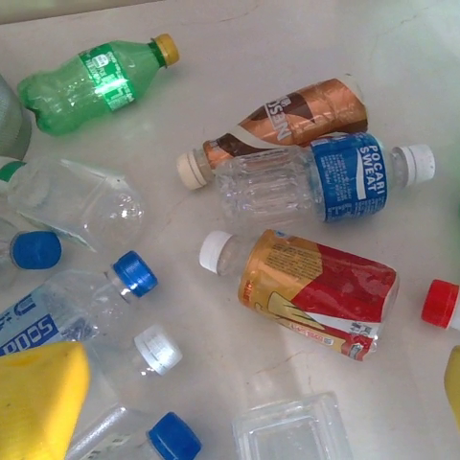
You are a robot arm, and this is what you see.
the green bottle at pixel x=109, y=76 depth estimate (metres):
0.364
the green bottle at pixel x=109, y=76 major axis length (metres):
0.155
